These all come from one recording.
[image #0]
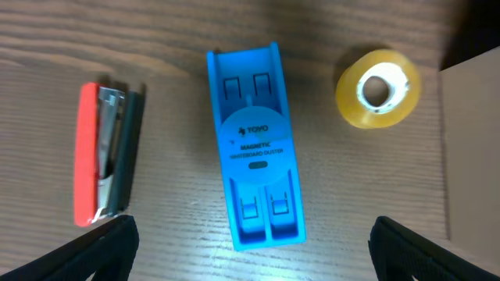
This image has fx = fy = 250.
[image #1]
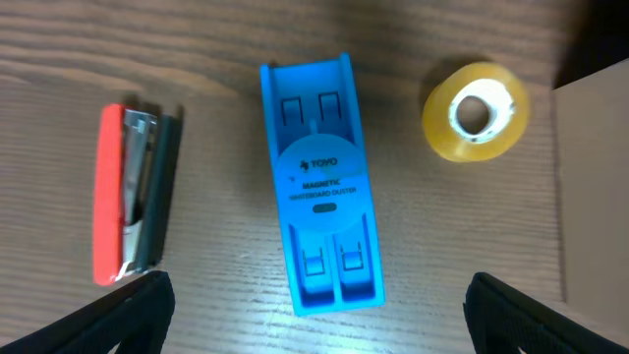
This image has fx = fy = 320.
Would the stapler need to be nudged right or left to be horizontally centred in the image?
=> Right
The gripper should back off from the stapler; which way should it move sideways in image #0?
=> Right
